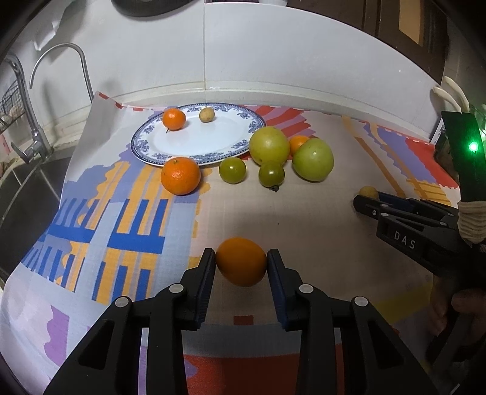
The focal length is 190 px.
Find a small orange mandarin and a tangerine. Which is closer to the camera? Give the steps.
Small orange mandarin: pixel (240, 259), depth ≈ 10.5 cm
Tangerine: pixel (181, 173), depth ≈ 17.1 cm
Comparison: 10.5 < 17.1
Answer: small orange mandarin
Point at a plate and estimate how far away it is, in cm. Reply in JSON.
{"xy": [223, 137], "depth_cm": 26.5}
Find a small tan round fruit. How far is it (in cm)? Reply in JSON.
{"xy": [368, 191], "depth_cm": 17.8}
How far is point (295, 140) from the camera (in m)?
0.228
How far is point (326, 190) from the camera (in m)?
0.204
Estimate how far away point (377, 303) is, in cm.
11.5
